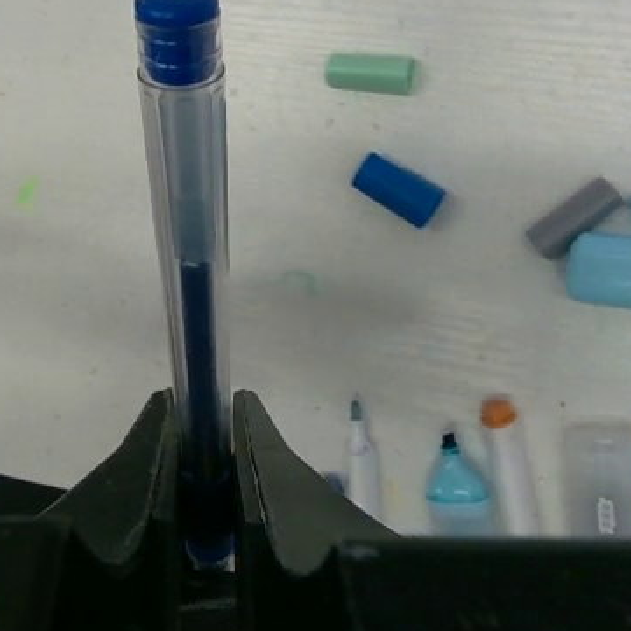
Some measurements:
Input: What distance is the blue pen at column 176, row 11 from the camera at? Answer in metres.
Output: 0.072
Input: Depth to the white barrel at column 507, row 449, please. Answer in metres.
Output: 0.247
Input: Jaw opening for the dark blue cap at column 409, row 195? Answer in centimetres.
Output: 1.5
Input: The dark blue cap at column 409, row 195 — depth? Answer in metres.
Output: 0.242
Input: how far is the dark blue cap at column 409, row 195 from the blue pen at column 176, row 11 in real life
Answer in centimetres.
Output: 18.5
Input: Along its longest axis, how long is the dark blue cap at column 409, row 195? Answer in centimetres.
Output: 3.0
